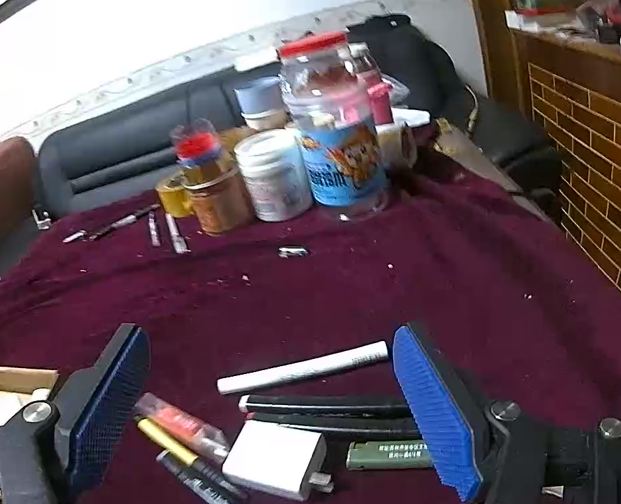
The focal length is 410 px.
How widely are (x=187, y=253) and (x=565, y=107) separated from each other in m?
1.045

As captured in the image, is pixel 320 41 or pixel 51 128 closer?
pixel 320 41

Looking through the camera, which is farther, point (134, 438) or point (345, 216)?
point (345, 216)

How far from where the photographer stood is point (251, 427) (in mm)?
262

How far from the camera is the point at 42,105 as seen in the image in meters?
1.562

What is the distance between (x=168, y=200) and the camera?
0.636 metres

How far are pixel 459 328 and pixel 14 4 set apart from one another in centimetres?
214.0

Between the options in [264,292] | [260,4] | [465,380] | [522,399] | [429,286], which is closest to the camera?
[465,380]

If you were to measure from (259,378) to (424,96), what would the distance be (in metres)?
1.329

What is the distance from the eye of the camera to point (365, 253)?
0.443m

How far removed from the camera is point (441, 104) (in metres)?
1.389

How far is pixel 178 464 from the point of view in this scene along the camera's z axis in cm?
25.8

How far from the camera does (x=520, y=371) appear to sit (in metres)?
0.270

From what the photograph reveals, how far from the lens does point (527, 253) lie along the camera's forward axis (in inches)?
13.42

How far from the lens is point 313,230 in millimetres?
508

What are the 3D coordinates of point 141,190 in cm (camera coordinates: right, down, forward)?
(-64.1, -23.0, 143.8)

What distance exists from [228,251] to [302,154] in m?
0.155

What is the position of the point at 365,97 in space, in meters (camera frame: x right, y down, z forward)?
(0.066, -0.174, 0.439)

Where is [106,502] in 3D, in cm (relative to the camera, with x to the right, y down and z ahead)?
(-15.1, 20.0, 24.3)

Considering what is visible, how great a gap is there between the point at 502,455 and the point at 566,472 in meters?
0.018

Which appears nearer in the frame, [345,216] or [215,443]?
[215,443]

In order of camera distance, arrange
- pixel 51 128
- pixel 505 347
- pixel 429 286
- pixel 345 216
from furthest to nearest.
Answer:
pixel 51 128
pixel 345 216
pixel 429 286
pixel 505 347

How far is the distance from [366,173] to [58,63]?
1752 mm
